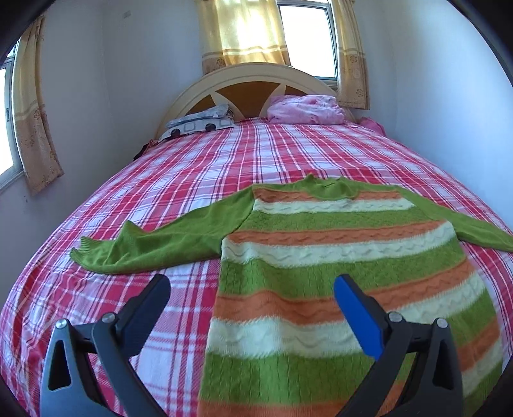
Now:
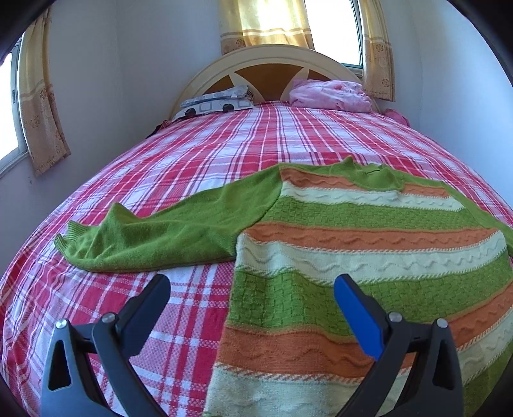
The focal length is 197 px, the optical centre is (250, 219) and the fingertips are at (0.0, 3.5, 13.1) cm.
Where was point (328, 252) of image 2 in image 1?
[285, 247]
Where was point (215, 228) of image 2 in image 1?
[207, 236]
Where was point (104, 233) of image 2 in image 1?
[119, 244]
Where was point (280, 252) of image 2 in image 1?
[250, 248]
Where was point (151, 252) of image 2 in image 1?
[161, 255]
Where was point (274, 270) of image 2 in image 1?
[246, 259]
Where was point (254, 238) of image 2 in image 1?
[233, 240]
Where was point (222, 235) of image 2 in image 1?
[212, 240]
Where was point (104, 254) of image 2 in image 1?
[122, 259]
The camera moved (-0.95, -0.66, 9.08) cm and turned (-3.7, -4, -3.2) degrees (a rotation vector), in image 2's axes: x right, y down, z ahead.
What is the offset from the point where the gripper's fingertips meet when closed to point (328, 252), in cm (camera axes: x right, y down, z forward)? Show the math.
Same point in image 1: (285, 247)
Lens distortion: too large to triangulate
Estimated depth ≈ 17.2 cm
Right of the camera ≈ 7.3 cm
Down from the camera ≈ 3.1 cm
From the fingertips = (right, down, depth) - fingertips = (7.3, 3.1, 17.2) - (0.0, 3.5, 13.1) = (7.3, -0.4, 4.1) cm
Would the fingertips close on that exact spot? no
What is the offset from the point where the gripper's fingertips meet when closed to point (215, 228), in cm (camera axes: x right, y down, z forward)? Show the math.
Same point in image 1: (207, 236)
Lens distortion: small
Corrected for the turn = (207, 236) rotated by (3.7, 4, 3.2) degrees = (221, 221)
Parallax in y = 221 - 228 = -7 px, too small to triangulate
Estimated depth ≈ 20.5 cm
Right of the camera = (x - centre x) · depth / focal length = (215 - 250) · 20.5 / 197 = -3.6 cm
Down from the camera = (y - centre y) · depth / focal length = (228 - 219) · 20.5 / 197 = 0.9 cm
From the fingertips = (right, down, depth) - fingertips = (-3.6, 0.9, 20.5) - (0.0, 3.5, 13.1) = (-3.6, -2.6, 7.4) cm
Would the fingertips close on that exact spot? no
